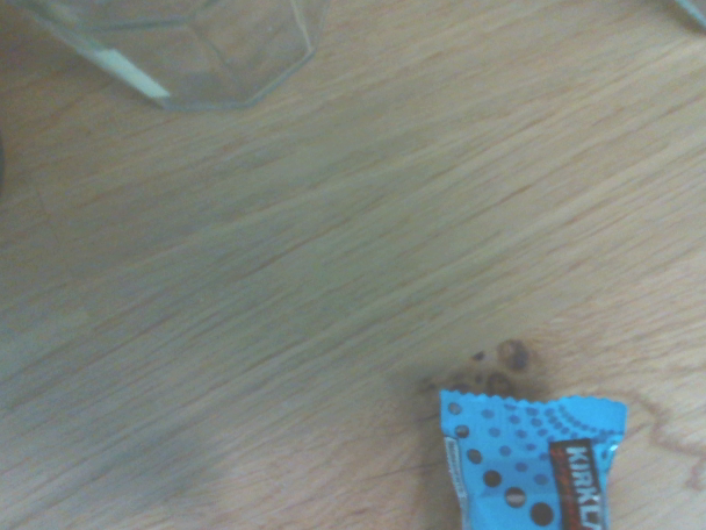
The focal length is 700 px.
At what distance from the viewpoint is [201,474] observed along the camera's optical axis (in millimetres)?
189

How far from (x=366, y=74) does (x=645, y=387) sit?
0.11 meters

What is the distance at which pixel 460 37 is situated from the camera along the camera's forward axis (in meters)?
0.20

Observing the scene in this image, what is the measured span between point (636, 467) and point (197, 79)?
0.495 ft

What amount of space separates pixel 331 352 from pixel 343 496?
38mm

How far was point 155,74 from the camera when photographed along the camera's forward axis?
0.18 metres

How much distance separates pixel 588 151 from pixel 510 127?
0.02 m

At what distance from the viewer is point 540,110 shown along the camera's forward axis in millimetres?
195

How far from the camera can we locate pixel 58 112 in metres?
0.20

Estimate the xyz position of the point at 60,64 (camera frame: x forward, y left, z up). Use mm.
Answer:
(206, 85, 58)

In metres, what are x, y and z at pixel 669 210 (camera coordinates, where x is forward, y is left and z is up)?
(0.190, -0.084, 0.014)

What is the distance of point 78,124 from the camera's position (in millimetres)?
204

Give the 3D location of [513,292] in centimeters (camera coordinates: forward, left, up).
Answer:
(19.0, -4.3, -0.7)

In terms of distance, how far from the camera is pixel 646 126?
19.3 centimetres

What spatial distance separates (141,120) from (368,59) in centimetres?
6.7

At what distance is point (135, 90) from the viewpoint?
0.20m

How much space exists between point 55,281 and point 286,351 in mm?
68

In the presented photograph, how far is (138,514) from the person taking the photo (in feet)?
0.62
